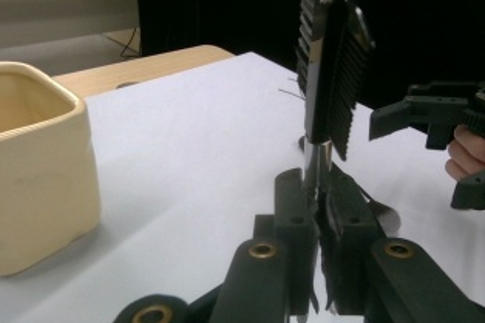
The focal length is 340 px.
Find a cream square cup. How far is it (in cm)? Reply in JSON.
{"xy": [25, 193], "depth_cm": 19.0}
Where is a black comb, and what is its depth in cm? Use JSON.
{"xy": [335, 48], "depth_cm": 7.2}
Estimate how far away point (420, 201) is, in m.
0.394
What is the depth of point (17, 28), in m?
1.231
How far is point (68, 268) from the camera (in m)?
0.234
